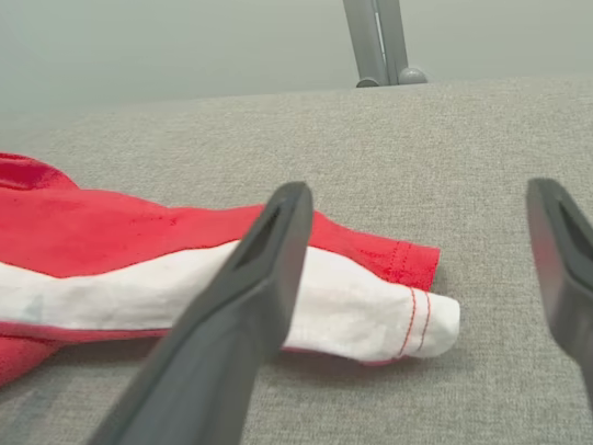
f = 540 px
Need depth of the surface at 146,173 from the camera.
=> It's roughly 376 mm from the lens.
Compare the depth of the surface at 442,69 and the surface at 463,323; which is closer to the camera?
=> The surface at 463,323 is nearer the lens.
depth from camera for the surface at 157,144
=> 413 mm.
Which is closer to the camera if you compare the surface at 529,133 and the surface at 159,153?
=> The closer one is the surface at 529,133.
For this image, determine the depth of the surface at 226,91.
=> It's roughly 820 mm from the lens.
